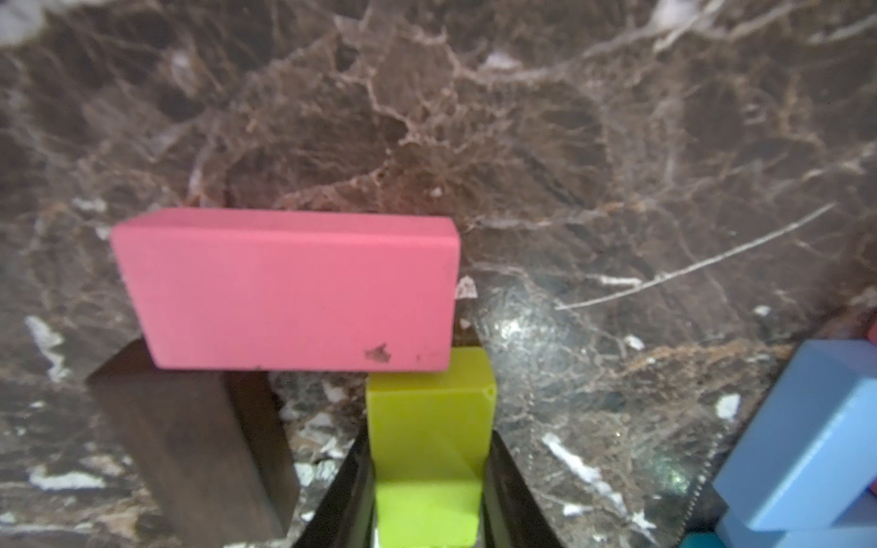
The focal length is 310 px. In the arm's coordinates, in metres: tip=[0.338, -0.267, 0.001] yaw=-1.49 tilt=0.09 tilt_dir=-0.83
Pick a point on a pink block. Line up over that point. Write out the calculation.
Pink block: pixel (257, 290)
Where the gripper would land: (429, 446)
Offset right in the image ≈ -0.030 m
Offset up in the image ≈ 0.061 m
Image right, in the arm's axes = (cos(yaw), sin(yaw)) = (cos(-1.49), sin(-1.49)) = (0.081, -0.997)
Image up, in the arm's axes = (-sin(yaw), cos(yaw)) = (0.997, 0.081)
Move = offset right × image right + offset up × image up = -0.030 × (0.081, -0.997) + 0.061 × (0.997, 0.081) = (0.058, 0.035) m
Target = tip + move = (0.338, -0.267) + (0.058, 0.035) = (0.396, -0.232) m
Distance to move = √(0.058² + 0.035²) = 0.068 m
Already lined up (within 0.02 m)? 0.068 ≥ 0.02, so no
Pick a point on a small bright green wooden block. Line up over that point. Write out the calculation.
Small bright green wooden block: pixel (430, 412)
Where the gripper would land: (429, 446)
Offset right in the image ≈ 0.000 m
Offset up in the image ≈ 0.031 m
Image right, in the arm's axes = (cos(yaw), sin(yaw)) = (cos(-1.49), sin(-1.49)) = (0.081, -0.997)
Image up, in the arm's axes = (-sin(yaw), cos(yaw)) = (0.997, 0.081)
Move = offset right × image right + offset up × image up = 0.000 × (0.081, -0.997) + 0.031 × (0.997, 0.081) = (0.031, 0.003) m
Target = tip + move = (0.338, -0.267) + (0.031, 0.003) = (0.369, -0.264) m
Distance to move = √(0.031² + 0.003²) = 0.031 m
Already lined up (within 0.02 m)? 0.031 ≥ 0.02, so no
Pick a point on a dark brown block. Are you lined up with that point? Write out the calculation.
Dark brown block: pixel (196, 423)
Where the gripper would land: (429, 446)
Offset right in the image ≈ -0.050 m
Offset up in the image ≈ 0.032 m
Image right, in the arm's axes = (cos(yaw), sin(yaw)) = (cos(-1.49), sin(-1.49)) = (0.081, -0.997)
Image up, in the arm's axes = (-sin(yaw), cos(yaw)) = (0.997, 0.081)
Move = offset right × image right + offset up × image up = -0.050 × (0.081, -0.997) + 0.032 × (0.997, 0.081) = (0.028, 0.052) m
Target = tip + move = (0.338, -0.267) + (0.028, 0.052) = (0.366, -0.215) m
Distance to move = √(0.028² + 0.052²) = 0.059 m
Lined up (within 0.02 m)? 0.059 ≥ 0.02, so no
